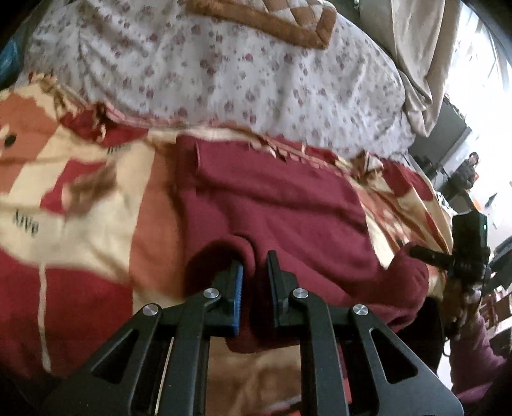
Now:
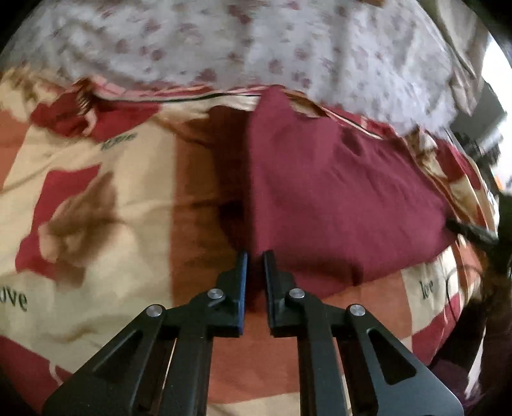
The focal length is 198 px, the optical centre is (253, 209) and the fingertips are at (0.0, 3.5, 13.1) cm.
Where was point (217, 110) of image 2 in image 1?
[183, 137]
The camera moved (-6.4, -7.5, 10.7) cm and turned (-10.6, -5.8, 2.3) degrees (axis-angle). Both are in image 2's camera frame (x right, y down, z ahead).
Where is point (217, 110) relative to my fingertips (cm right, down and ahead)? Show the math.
Same point in image 1: (183, 137)
Lens distortion: too large to triangulate
Estimated depth ≈ 21.7 cm
Right of the camera ≈ -4.4 cm
Down from the camera ≈ -12.1 cm
From the fingertips = (right, down, depth) − fingertips = (-4.4, -12.1, 21.7) − (0.0, 3.5, 13.1) = (-4.4, -15.6, 8.6) cm
Between the fingers? no
